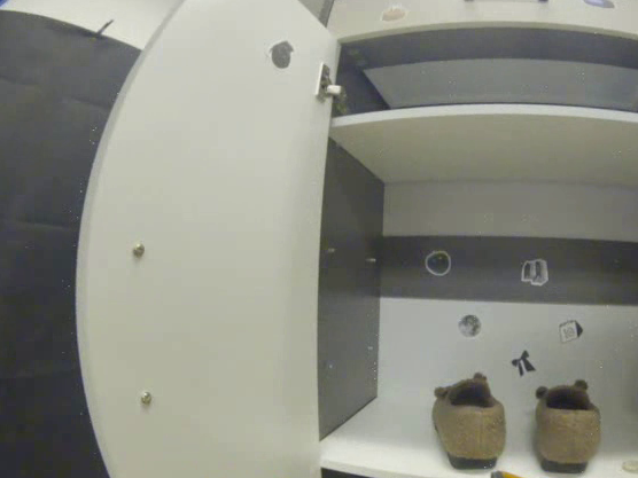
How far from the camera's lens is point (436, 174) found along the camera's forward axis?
1.711 ft

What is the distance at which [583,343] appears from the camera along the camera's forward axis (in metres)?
0.415

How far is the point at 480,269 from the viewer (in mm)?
504

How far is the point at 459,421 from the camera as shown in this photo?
31.9 centimetres

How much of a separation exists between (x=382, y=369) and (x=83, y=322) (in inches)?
19.03

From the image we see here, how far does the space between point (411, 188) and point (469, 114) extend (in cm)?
23.8

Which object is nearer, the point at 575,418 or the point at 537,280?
the point at 575,418

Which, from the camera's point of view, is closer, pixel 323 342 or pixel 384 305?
pixel 323 342

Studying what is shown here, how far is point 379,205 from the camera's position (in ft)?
1.864

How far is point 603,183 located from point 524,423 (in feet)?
1.394

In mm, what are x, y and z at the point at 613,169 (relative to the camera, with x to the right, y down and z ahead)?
(383, -129, 371)

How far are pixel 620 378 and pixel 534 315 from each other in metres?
0.190

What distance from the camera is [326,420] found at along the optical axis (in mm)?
392

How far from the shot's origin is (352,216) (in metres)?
0.486

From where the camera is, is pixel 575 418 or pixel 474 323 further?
pixel 474 323

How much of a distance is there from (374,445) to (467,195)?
430 millimetres

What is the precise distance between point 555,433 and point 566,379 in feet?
0.635

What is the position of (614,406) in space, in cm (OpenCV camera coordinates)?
(44.5, 27.6, 36.6)

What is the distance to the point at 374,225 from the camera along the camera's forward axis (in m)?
0.550

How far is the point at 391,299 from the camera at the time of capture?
0.559 m

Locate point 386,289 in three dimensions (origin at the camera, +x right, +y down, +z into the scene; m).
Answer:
(0.105, 0.090, 0.565)
